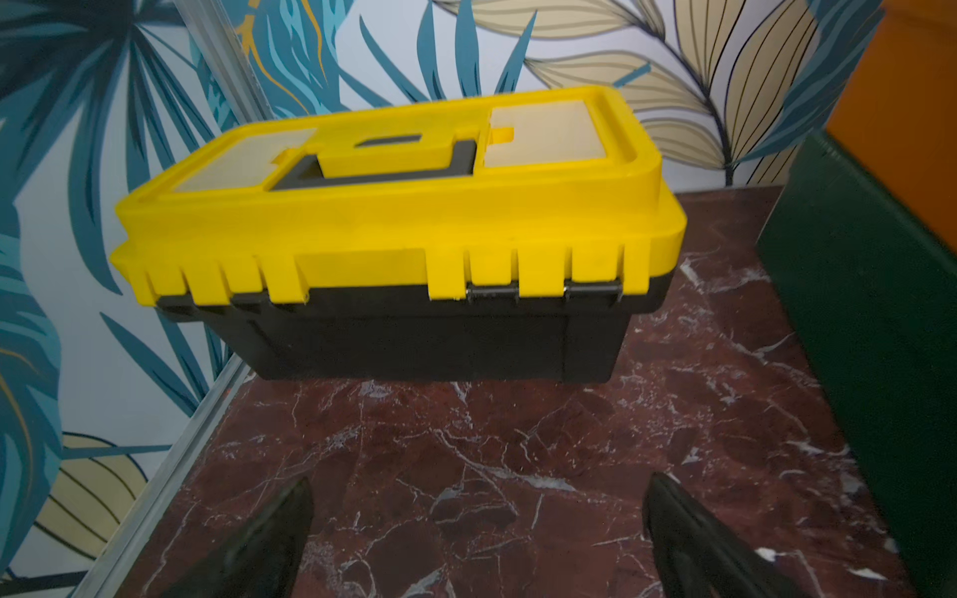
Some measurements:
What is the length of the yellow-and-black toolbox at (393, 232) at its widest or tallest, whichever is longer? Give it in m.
roughly 0.336 m
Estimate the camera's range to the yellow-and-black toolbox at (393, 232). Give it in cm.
roughly 18.8 cm
